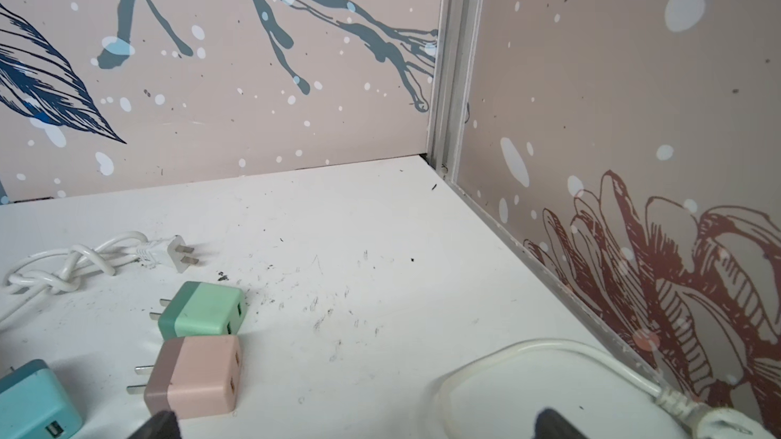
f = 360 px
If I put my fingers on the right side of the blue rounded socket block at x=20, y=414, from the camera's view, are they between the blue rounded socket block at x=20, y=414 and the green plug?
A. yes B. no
A
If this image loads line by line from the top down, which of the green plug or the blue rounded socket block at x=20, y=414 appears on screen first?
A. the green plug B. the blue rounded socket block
A
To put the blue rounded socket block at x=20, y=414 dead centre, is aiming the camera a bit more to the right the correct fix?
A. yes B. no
B
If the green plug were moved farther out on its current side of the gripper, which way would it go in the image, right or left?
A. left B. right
A
